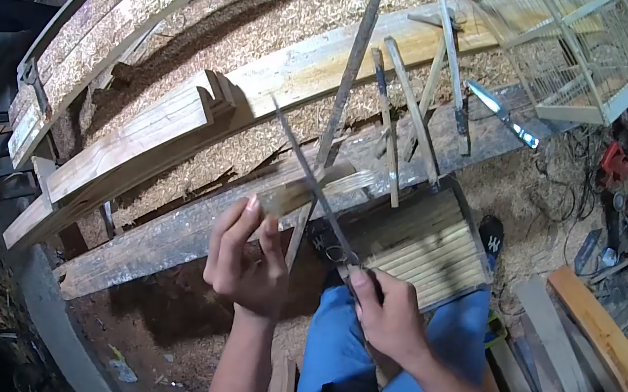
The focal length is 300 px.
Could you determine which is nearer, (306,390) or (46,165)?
(306,390)

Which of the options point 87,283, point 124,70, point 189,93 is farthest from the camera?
point 124,70

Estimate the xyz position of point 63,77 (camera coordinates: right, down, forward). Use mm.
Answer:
(-802, -389, 662)

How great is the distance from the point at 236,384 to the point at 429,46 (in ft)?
2.078

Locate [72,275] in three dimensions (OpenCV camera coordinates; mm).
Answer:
(-855, 269, 790)

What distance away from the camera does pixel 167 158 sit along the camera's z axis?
636 mm

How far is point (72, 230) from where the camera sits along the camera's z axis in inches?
36.61

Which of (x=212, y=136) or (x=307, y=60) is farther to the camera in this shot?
(x=212, y=136)

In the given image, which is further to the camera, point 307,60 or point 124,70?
point 124,70

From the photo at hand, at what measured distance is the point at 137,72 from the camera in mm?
944

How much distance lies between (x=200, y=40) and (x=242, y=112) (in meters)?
0.440

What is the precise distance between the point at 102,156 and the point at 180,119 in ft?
0.703

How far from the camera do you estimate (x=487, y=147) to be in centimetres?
52.3

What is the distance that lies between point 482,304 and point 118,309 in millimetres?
1924

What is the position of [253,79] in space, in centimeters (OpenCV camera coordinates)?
(-11.8, -22.9, 55.8)

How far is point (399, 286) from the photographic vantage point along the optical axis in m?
0.321

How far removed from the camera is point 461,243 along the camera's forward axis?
2.402 ft

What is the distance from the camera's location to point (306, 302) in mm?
1206

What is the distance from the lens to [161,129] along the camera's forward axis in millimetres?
480

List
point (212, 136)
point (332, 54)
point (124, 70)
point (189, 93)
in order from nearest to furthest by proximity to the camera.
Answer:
point (189, 93) < point (332, 54) < point (212, 136) < point (124, 70)

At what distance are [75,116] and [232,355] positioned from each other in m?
1.732

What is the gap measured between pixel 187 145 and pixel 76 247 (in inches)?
27.88

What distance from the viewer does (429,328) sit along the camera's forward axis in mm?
687
